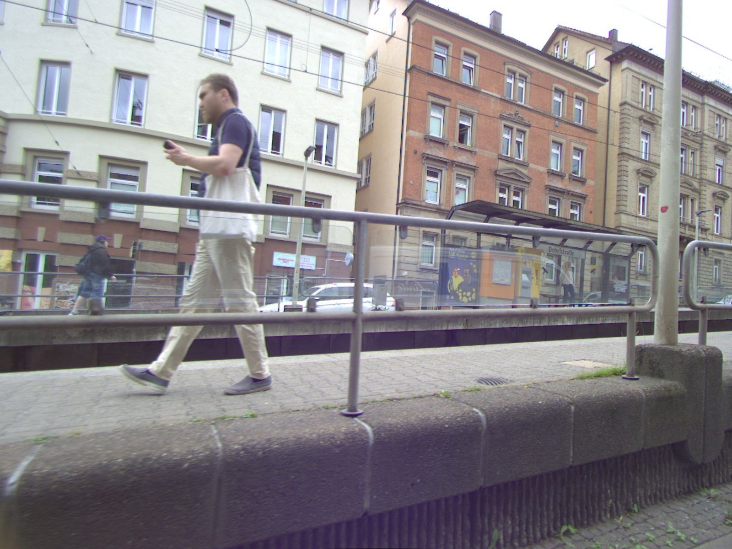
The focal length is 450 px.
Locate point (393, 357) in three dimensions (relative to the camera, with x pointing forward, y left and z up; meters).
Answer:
(10.12, -0.63, -1.79)

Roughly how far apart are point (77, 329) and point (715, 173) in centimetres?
4529

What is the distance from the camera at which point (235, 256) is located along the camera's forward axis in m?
2.45

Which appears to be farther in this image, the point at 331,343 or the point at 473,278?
the point at 473,278

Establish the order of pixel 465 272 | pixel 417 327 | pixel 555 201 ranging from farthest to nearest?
pixel 555 201
pixel 465 272
pixel 417 327

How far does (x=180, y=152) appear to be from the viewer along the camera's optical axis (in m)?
2.42

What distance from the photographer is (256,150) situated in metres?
2.52

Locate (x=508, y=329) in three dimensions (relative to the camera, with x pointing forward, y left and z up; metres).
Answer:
(13.39, -4.29, -1.60)

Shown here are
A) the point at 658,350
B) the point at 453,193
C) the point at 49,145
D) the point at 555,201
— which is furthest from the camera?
the point at 555,201

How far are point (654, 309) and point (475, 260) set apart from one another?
37.1 feet

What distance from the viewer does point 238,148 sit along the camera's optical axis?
2392mm

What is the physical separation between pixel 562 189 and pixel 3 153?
2848 centimetres

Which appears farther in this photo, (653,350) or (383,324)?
(383,324)

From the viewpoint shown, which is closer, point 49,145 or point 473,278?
point 473,278

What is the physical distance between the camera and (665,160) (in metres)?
3.10

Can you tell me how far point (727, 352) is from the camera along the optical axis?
3991 mm

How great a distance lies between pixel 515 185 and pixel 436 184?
19.0ft

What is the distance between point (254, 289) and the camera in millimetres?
2374

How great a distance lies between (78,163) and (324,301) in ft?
38.6

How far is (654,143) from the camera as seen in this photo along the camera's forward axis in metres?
3.12

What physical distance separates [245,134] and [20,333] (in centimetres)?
784

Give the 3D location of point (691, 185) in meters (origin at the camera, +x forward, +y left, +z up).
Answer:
(34.63, -25.62, 6.74)

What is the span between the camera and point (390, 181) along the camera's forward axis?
2491 cm
